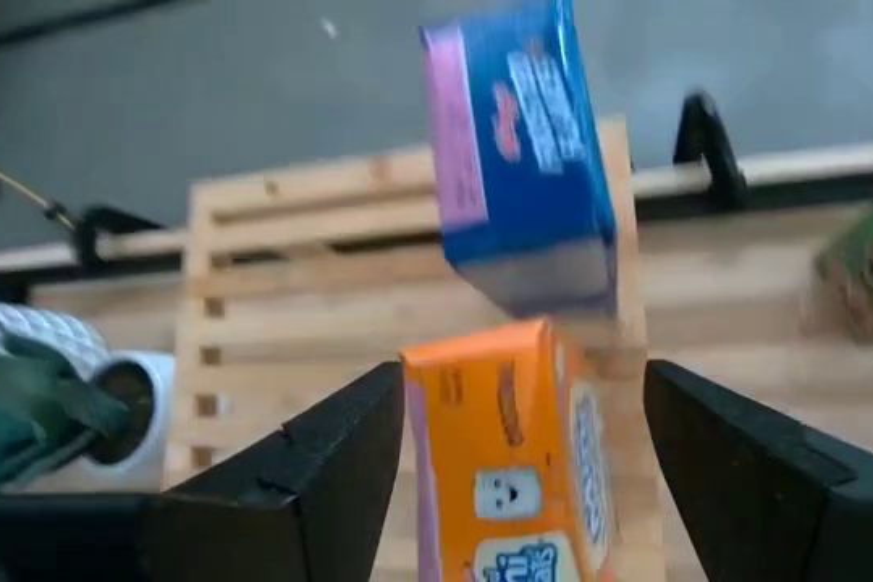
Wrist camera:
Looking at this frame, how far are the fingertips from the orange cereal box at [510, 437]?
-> 0.5 inches
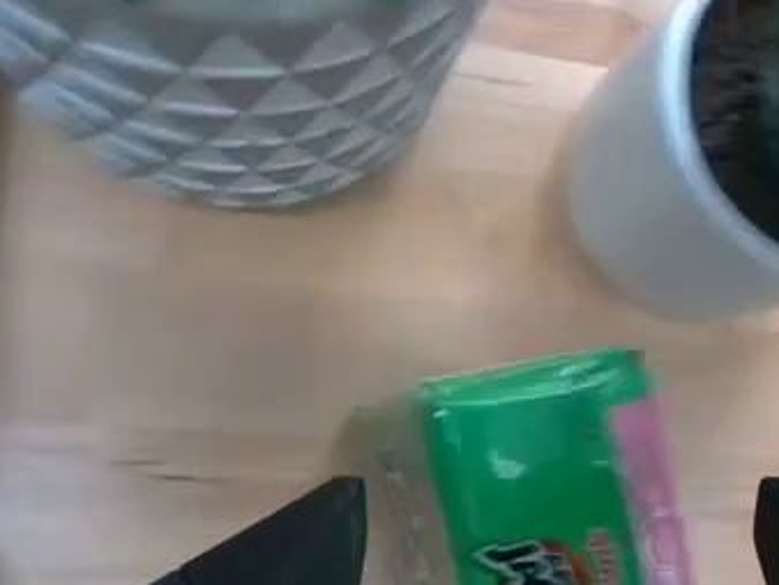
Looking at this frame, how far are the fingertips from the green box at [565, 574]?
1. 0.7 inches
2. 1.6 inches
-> 1
